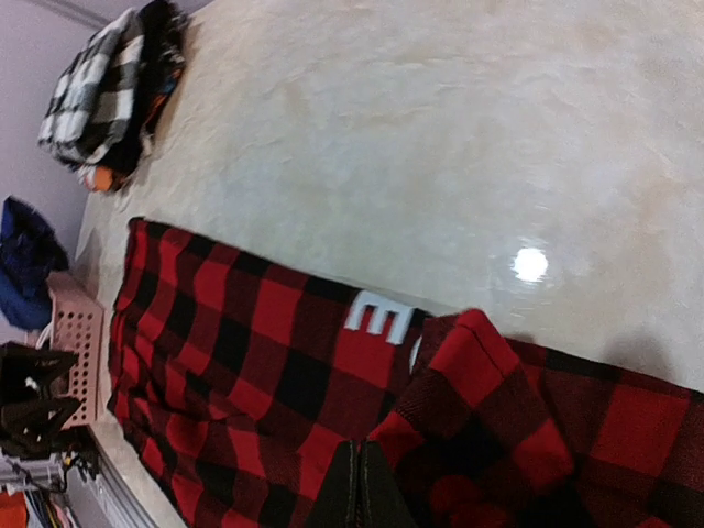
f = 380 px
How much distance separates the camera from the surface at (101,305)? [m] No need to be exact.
0.47 meters.
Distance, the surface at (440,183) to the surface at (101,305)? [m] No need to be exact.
0.52 meters.
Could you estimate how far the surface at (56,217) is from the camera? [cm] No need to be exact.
60 centimeters.
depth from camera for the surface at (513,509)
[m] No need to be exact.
0.14 meters.
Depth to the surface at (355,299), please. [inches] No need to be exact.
9 inches.
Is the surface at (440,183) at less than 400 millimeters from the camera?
Yes.
